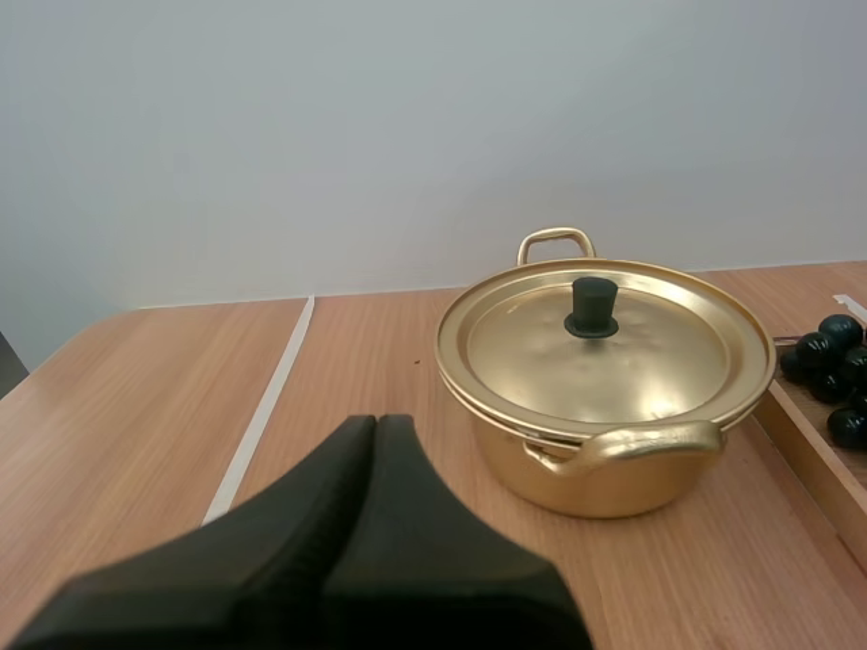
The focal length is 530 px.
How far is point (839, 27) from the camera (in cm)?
37.8
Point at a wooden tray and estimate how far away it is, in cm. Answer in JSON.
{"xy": [832, 473], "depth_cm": 24.8}
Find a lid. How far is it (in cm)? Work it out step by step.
Position in the image: (579, 348)
Opposite edges: (460, 295), (747, 411)
Span in pixels = sqrt((747 - 460)^2 + (411 - 295)^2) = 310 px
Physical span ≈ 16.2 cm
Distance = focal length * physical span / span in pixels = 530 * 16.2 / 310 = 27.7 cm
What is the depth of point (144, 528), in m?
0.28
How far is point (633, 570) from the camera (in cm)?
24.0
